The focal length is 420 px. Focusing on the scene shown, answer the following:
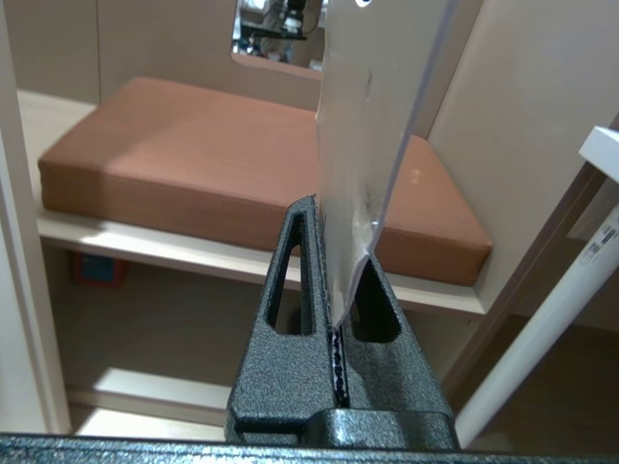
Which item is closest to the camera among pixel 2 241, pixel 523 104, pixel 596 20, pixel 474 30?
pixel 2 241

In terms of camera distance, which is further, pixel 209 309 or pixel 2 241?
pixel 209 309

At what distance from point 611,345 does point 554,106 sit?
1081 mm

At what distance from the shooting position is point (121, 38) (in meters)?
0.858

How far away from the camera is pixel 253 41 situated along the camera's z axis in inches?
34.44

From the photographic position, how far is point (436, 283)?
0.671 metres

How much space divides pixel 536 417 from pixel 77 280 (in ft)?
3.785

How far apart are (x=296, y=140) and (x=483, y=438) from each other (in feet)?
2.564

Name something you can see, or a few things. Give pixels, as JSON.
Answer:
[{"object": "sign", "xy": [363, 128]}]

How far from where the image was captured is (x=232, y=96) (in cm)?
90.2

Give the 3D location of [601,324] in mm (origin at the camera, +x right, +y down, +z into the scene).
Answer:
(916, 291, 1366)

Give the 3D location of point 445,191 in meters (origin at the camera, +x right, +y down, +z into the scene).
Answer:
(0.239, -0.073, 0.753)

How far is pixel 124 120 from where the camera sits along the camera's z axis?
0.676m

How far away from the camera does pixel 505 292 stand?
24.39 inches

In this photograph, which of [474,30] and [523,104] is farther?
[474,30]

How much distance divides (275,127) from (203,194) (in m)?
0.287

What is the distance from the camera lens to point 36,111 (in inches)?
33.03

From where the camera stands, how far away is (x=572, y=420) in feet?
3.504
